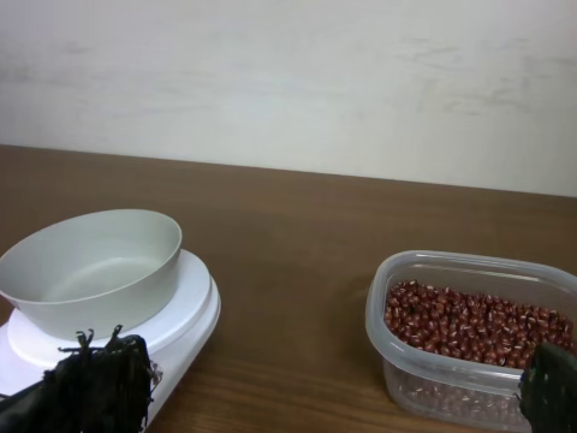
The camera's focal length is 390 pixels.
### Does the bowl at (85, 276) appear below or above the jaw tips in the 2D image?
above

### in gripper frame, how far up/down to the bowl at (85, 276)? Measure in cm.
11.0 down

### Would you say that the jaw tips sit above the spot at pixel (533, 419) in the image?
yes

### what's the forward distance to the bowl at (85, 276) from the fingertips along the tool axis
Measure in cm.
20.1

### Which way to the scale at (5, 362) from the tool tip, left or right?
left

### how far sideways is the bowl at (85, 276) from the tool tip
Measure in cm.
21.7 to the left

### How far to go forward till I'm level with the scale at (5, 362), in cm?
12.9

